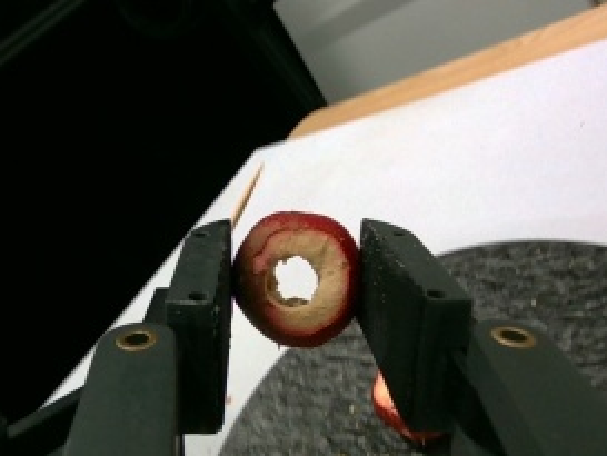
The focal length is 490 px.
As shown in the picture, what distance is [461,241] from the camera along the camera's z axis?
0.866ft

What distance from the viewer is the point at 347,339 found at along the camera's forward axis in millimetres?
235

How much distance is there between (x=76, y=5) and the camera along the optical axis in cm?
120.3

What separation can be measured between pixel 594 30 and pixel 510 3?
113.4 centimetres

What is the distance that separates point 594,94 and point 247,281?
0.892ft

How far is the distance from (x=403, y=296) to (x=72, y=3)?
1409 millimetres

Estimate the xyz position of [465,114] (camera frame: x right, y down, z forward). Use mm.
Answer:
(115, -82, 361)

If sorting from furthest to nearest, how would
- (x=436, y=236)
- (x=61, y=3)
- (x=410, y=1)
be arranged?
(x=410, y=1) > (x=61, y=3) > (x=436, y=236)

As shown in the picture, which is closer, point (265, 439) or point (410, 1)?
point (265, 439)

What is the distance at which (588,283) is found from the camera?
0.180m

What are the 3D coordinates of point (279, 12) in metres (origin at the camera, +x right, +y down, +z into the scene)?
(-0.091, -0.765, 1.715)

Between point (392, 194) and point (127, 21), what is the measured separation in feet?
4.110

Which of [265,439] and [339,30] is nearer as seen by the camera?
[265,439]

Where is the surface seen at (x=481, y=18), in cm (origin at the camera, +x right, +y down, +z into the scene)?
(49.3, -58.6, 140.8)

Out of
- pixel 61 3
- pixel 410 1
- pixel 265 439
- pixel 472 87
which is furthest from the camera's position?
pixel 410 1

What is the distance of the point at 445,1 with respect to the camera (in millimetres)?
1422

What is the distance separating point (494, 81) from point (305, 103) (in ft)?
4.126

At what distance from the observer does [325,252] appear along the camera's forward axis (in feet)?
0.313

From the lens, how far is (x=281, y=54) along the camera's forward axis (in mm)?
1529

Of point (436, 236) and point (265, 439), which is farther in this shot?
point (436, 236)

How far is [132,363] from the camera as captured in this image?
0.062m

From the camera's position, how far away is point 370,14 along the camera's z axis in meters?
1.559

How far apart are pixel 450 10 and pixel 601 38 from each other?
120.9 cm
